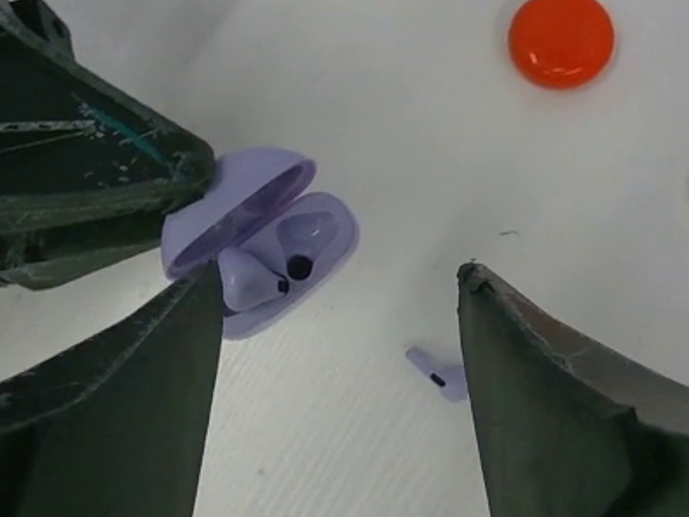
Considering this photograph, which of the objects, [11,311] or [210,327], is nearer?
[210,327]

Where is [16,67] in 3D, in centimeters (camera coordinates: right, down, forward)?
(-8.9, -5.2, 18.1)

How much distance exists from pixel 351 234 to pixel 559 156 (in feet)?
0.58

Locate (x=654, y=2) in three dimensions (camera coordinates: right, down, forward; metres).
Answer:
(0.154, -0.126, 0.325)

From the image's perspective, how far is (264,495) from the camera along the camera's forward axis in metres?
0.32

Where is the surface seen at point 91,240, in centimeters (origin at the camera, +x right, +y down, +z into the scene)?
(-7.0, -0.5, 18.8)

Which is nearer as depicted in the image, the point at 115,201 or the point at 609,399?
the point at 609,399

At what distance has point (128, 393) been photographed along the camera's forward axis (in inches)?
3.39

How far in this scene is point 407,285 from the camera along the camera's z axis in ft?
1.06

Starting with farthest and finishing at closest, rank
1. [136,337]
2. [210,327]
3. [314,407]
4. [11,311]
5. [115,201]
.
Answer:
1. [11,311]
2. [314,407]
3. [115,201]
4. [210,327]
5. [136,337]

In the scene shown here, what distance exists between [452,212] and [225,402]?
0.456ft

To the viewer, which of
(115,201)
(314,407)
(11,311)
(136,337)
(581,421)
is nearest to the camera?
(581,421)

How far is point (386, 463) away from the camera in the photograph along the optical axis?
1.031 ft

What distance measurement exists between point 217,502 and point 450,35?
0.817ft

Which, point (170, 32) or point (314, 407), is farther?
point (170, 32)

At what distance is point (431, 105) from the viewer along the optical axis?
331 mm

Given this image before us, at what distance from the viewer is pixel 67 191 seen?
16.8 centimetres

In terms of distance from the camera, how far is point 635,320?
12.17 inches

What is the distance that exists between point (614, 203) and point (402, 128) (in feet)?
0.35

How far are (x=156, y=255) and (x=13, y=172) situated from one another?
167mm

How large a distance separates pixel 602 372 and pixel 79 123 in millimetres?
139

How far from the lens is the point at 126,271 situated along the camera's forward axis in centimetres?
33.8

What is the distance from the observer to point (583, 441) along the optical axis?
75 mm
